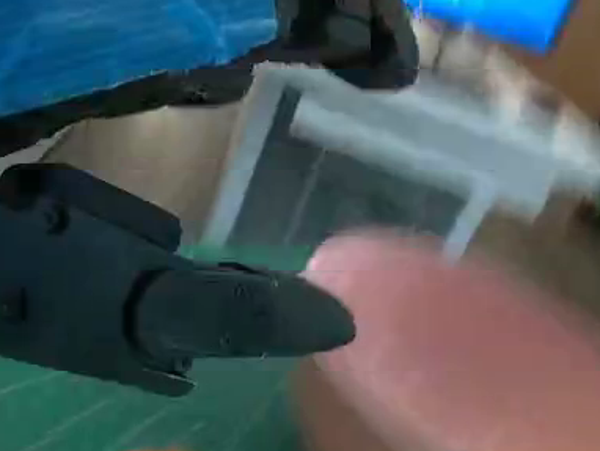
> Estimate depth: point x=258, y=376. (in millimetres)
around 385 millimetres
> I want to know how far point x=80, y=249 is from the camera. (in millimetres)
around 83 millimetres
> For this photo, is point x=493, y=300 or point x=333, y=447 closer to the camera?
point x=333, y=447
> distance from camera to the bowl @ x=498, y=409? (in millimetres)
around 381 millimetres
